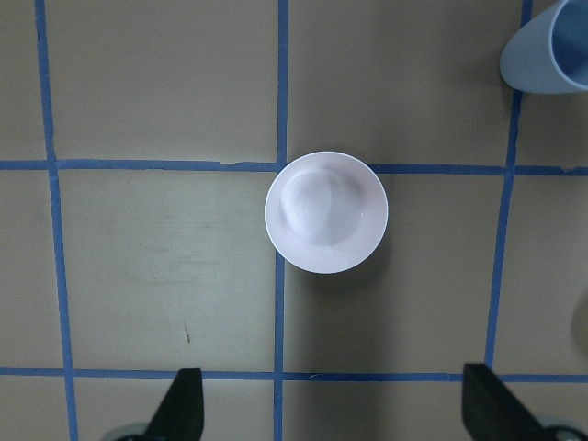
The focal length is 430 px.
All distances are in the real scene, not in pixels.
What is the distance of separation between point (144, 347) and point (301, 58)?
1.166 feet

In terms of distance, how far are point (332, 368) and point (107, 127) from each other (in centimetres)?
35.5

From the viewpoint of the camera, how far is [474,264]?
465 mm

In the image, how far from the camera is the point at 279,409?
0.499 meters

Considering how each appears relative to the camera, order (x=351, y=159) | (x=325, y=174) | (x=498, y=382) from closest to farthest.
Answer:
1. (x=498, y=382)
2. (x=351, y=159)
3. (x=325, y=174)

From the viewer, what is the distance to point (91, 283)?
0.468 m

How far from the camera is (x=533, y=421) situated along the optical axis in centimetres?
10.4

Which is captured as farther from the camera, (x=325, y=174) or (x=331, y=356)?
(x=331, y=356)

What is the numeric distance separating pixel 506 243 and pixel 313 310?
0.220 meters

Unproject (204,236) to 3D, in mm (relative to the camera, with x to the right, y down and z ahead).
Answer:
(-103, 18, 457)

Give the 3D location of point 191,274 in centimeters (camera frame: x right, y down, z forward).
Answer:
(-11.9, 5.9, 46.6)

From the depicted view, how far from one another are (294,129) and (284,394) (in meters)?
0.300

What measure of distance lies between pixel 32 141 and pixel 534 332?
575mm

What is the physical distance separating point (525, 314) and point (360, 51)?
0.335 metres

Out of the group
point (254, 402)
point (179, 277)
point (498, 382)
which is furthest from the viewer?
point (254, 402)

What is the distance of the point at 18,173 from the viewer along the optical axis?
442 mm

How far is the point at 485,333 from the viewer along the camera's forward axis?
481mm

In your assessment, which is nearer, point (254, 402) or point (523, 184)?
point (523, 184)

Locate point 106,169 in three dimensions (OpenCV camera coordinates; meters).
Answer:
(-0.201, -0.052, 0.442)

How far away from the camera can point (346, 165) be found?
420mm

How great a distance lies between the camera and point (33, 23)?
0.412m

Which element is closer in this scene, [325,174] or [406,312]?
[325,174]

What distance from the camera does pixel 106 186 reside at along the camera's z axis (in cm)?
44.5
